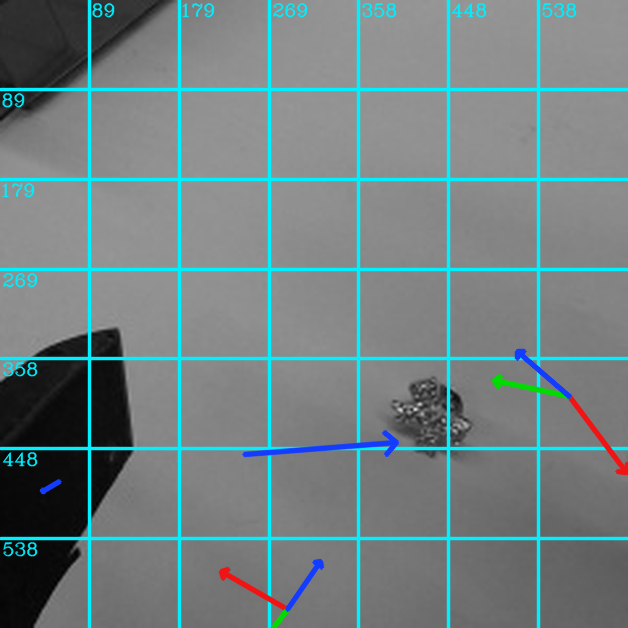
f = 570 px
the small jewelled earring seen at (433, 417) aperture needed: 0.017 m
